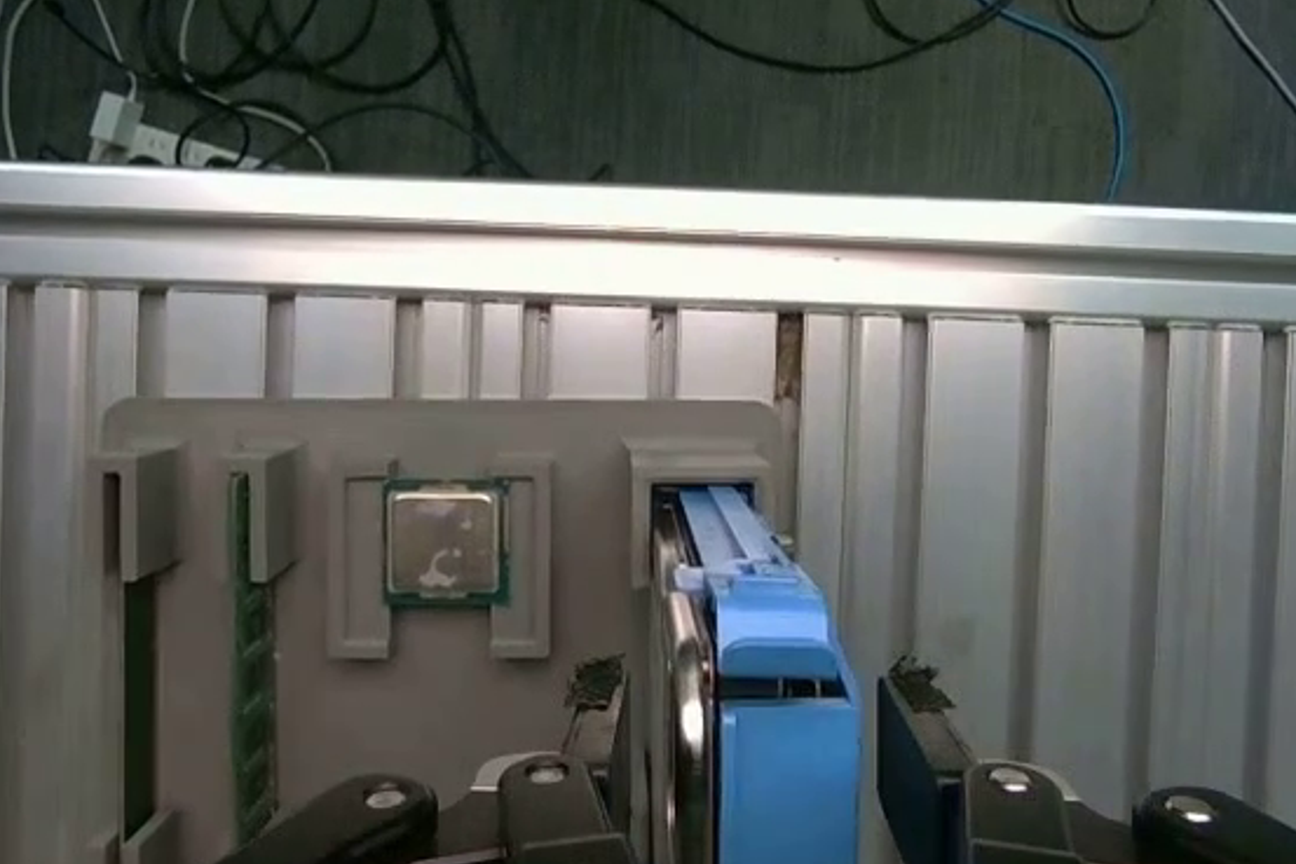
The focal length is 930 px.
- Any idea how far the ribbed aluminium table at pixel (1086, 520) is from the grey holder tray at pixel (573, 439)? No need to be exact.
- Around 7 in.
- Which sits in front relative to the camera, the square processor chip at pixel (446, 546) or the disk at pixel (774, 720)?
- The disk.
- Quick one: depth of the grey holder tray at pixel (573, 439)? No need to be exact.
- Around 11 in.
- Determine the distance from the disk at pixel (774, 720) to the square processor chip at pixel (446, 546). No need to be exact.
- Around 6 in.
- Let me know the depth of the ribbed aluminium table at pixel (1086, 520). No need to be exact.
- Around 12 in.
